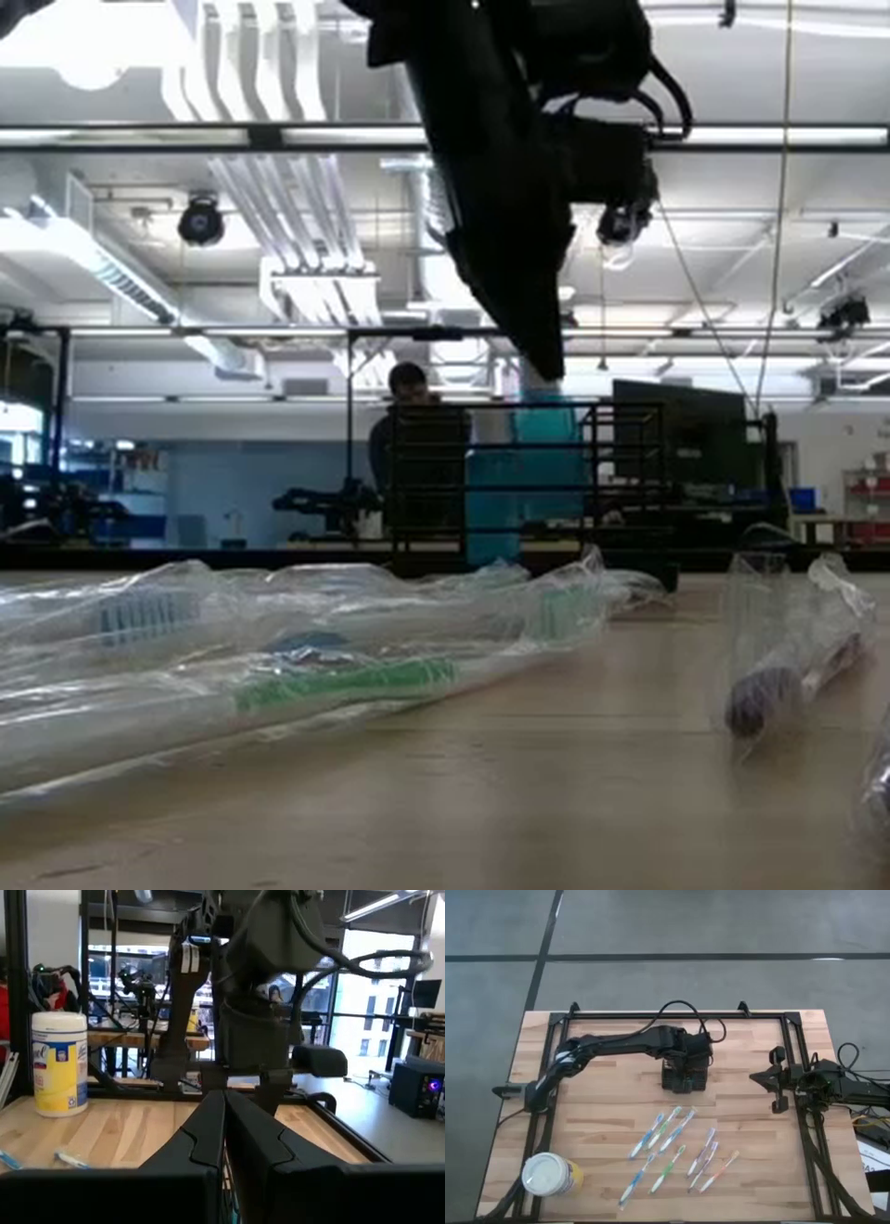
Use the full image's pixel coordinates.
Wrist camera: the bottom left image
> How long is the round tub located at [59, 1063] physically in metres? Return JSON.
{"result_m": 0.215}
